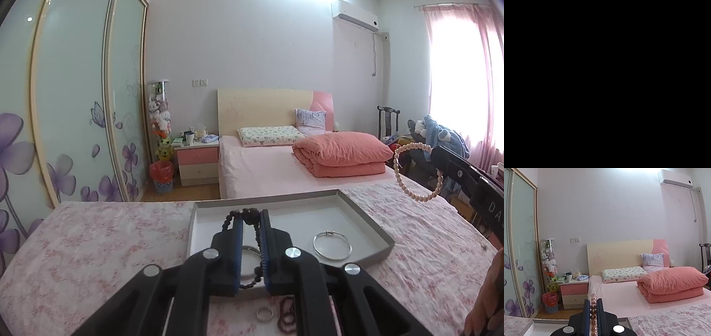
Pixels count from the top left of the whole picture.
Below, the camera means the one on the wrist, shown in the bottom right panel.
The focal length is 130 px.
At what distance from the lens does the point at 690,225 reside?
248.7 cm

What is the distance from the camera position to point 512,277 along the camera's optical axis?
4.405 feet

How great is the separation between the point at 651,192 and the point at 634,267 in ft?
4.991

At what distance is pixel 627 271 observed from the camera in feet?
6.693

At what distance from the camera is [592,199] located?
7.499 ft

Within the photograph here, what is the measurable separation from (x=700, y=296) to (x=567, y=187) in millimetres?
2612

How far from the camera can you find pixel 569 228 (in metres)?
2.271

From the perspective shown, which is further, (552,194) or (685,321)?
(552,194)

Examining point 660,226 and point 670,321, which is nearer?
point 670,321

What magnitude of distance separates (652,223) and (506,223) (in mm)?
2350

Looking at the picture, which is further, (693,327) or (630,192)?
(630,192)

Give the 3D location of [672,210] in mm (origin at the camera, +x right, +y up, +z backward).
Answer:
(1334, 873, -2433)

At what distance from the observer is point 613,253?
89.63 inches

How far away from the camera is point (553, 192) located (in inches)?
87.16

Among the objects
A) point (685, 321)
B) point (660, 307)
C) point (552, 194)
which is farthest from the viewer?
point (552, 194)

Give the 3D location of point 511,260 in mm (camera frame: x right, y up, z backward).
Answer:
(-1164, -72, -1351)

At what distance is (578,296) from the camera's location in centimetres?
195.9

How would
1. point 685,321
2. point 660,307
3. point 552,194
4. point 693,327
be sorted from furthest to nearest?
point 552,194 > point 660,307 > point 685,321 > point 693,327

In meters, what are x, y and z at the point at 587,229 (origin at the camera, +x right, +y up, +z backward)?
(-0.337, 0.391, -2.300)

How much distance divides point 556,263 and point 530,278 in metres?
0.595

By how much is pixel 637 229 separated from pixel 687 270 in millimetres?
1314

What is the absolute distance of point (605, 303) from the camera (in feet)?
4.012

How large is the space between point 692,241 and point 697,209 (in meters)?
0.795
